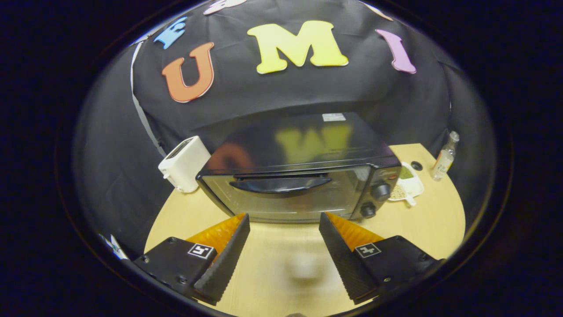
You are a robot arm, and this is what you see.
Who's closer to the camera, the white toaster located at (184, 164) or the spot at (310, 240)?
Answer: The spot at (310, 240)
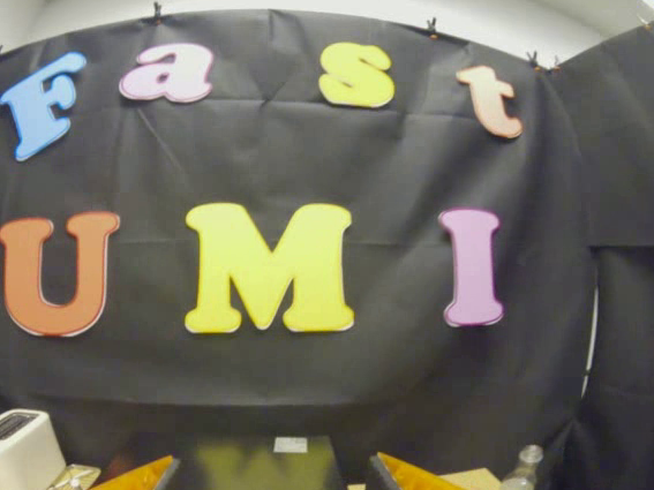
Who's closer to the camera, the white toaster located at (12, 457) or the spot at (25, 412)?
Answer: The white toaster located at (12, 457)
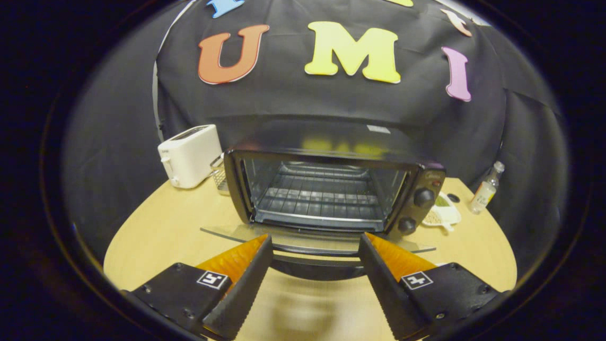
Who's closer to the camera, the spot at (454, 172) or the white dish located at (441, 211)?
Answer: The white dish located at (441, 211)
